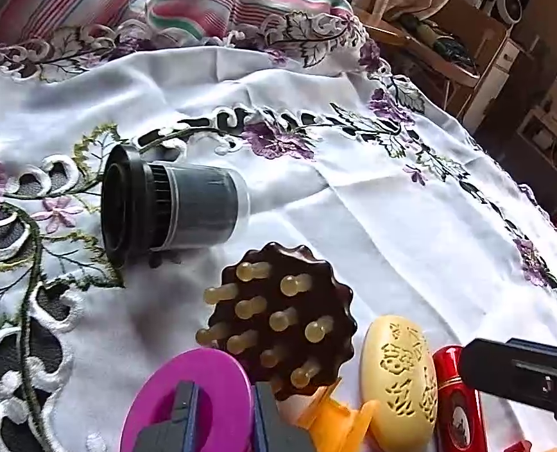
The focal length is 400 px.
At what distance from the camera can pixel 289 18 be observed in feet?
1.381

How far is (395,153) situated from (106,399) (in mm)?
340

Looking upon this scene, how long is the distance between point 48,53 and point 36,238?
23.5 cm

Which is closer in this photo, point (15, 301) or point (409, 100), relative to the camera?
point (15, 301)

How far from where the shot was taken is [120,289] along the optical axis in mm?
173

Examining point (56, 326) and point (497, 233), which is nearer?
point (56, 326)

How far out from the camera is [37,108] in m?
0.255

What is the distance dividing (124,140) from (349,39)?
33.2cm

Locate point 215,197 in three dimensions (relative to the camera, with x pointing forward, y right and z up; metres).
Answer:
(0.189, -0.030, 0.014)

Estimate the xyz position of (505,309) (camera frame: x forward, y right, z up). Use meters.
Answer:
(0.275, 0.185, -0.058)

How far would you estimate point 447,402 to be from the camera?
17.3 cm

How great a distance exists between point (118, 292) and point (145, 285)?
0.046ft

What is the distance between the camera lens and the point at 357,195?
297 mm

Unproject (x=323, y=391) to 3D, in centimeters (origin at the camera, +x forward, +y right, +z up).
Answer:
(15.3, 2.0, -6.8)

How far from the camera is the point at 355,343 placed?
0.653 ft

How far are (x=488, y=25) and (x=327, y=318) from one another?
2.078 meters

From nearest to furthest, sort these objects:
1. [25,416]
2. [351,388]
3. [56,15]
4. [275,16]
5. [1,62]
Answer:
[25,416] < [351,388] < [1,62] < [56,15] < [275,16]

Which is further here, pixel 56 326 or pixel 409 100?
pixel 409 100

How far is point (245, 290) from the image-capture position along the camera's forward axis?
5.94 inches

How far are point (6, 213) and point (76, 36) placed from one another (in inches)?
9.05

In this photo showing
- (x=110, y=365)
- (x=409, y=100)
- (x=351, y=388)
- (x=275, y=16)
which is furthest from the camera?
(x=409, y=100)

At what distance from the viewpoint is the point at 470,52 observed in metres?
1.653

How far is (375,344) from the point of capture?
0.181 m
